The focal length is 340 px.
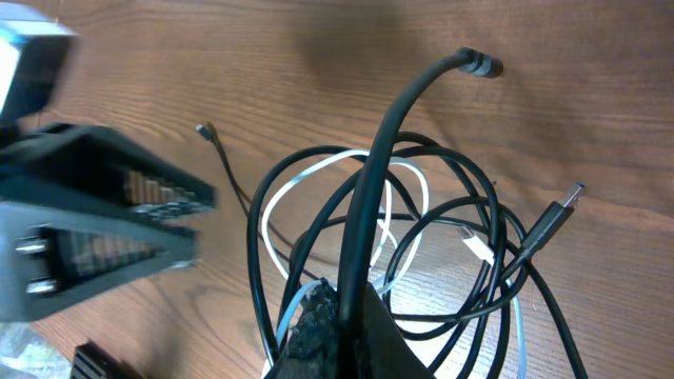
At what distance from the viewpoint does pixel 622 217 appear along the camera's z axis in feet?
0.861

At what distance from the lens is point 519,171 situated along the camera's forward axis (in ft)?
0.980

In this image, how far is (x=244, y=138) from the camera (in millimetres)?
458

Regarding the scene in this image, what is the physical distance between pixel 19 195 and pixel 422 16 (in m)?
0.355

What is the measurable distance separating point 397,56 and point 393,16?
46 mm

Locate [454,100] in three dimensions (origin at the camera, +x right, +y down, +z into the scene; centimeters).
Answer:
(11.7, -8.4, 33.0)

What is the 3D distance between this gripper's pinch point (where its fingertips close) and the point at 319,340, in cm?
2.8

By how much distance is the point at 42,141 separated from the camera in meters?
0.178

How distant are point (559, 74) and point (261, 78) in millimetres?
334

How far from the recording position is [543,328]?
0.925 feet

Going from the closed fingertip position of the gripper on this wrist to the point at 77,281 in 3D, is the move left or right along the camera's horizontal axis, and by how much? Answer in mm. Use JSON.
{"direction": "left", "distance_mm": 119}

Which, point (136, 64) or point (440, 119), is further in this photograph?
point (136, 64)

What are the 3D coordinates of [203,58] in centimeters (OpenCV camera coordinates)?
(-19.5, -19.4, 51.0)

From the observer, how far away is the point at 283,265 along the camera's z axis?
0.414m

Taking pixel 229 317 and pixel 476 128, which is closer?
pixel 476 128

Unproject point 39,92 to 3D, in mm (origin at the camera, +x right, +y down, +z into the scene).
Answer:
(-141, -46, 162)

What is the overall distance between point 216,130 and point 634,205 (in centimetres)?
46.7

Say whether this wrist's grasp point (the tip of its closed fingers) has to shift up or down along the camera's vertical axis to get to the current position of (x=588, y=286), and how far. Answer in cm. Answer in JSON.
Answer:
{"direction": "down", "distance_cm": 4.4}

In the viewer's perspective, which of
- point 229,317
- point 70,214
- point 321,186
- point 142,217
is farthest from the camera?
point 229,317

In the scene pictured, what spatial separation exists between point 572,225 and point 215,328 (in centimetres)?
43.2

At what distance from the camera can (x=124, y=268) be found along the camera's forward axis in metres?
0.161

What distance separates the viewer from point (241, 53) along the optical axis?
0.473 metres

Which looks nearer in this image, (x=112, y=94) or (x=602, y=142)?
(x=602, y=142)

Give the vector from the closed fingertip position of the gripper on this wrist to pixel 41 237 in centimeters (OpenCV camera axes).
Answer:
(-12.3, -1.4, 4.8)

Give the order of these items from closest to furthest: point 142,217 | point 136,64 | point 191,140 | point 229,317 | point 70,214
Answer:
point 70,214, point 142,217, point 229,317, point 191,140, point 136,64

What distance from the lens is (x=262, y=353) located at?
0.422m

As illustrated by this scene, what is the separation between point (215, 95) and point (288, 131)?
0.480 ft
